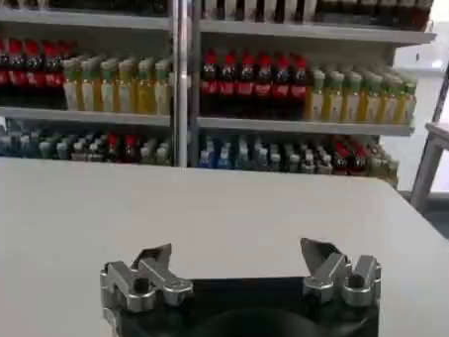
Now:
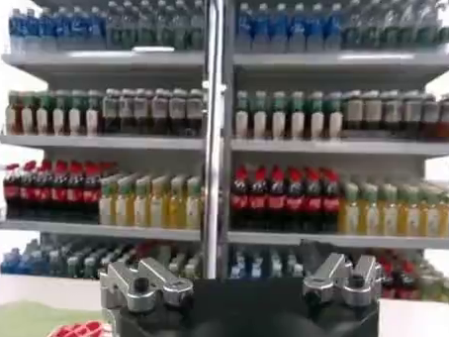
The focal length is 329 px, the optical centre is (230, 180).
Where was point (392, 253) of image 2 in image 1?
[349, 139]
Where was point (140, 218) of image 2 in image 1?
[109, 104]
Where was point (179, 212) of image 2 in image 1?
[148, 98]
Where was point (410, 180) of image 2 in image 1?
[376, 69]
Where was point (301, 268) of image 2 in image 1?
[265, 151]
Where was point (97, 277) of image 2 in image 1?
[71, 161]
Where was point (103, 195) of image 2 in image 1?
[67, 79]
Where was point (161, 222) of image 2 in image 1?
[130, 108]
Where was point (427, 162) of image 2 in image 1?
[397, 50]
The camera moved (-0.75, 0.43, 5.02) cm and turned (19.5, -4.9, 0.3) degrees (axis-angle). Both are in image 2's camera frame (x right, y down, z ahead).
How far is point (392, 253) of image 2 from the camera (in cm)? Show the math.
Same point in image 1: (349, 139)
Lens distortion: small
Corrected for the turn = (349, 139) rotated by (-19.5, 4.9, -0.3) degrees = (384, 252)
Disparity in x = 384 - 392 = -8 px, too small to triangulate
Estimated depth ≈ 141.1 cm
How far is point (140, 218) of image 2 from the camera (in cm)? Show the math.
Same point in image 1: (109, 104)
Lens distortion: small
Corrected for the turn = (109, 104) rotated by (-19.5, 4.9, -0.3) degrees = (142, 219)
Disparity in x = 142 - 140 = 2 px, too small to triangulate
Estimated depth ≈ 132.7 cm
